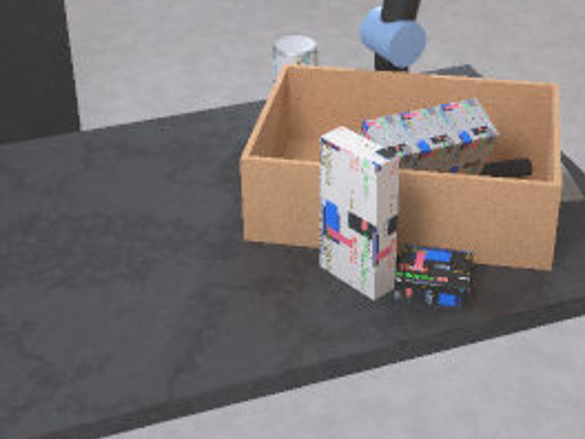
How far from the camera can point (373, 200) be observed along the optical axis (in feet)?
4.016

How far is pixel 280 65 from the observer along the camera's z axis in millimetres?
1585

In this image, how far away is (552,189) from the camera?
4.183ft

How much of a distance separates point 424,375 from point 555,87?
112.9 cm

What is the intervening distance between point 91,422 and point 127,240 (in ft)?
1.025

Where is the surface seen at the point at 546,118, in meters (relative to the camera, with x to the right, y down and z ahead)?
(0.348, -0.138, 1.504)

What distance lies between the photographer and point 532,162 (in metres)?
1.536

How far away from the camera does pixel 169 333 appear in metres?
1.260

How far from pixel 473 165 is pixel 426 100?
0.513 ft

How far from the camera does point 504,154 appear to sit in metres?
1.548

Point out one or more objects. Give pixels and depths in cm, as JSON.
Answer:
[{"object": "box", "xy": [357, 211], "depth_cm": 125.4}]

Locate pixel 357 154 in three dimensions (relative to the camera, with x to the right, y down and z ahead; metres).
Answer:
(0.072, -0.072, 1.218)

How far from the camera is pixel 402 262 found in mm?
1312

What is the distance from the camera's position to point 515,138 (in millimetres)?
1531
